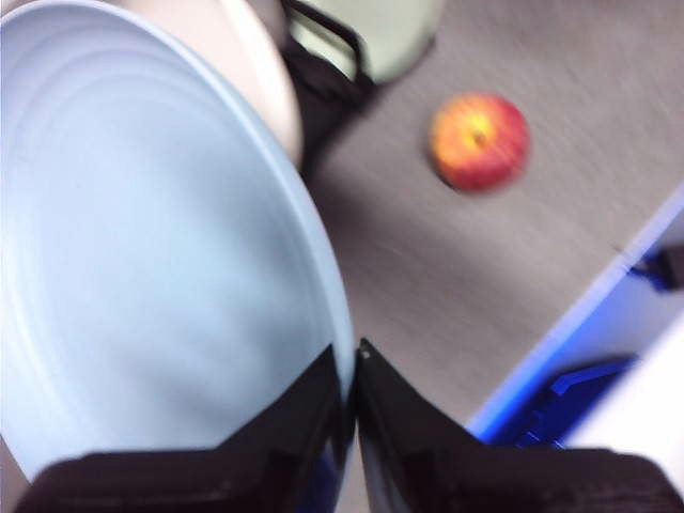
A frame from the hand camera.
[request] whats closer to the camera the blue plate located at (151, 246) or the apple located at (480, 142)
A) the blue plate
B) the apple
[reply] A) the blue plate
[request] From the camera, how far is the surface at (245, 385)?
A) 31.9 cm
B) 61.1 cm
C) 16.6 cm
[reply] C) 16.6 cm
[request] Camera-to-surface at (490, 385) range?
A) 35.8 cm
B) 24.0 cm
C) 53.4 cm
[reply] A) 35.8 cm
[request] From this vantage point, how far off is the surface at (164, 86)?
A) 14.4 cm
B) 3.9 cm
C) 27.8 cm
D) 7.5 cm
[reply] A) 14.4 cm
[request] Compute the depth of the surface at (390, 464) in camera coordinates.
A) 8.0 cm
B) 21.6 cm
C) 13.2 cm
[reply] A) 8.0 cm
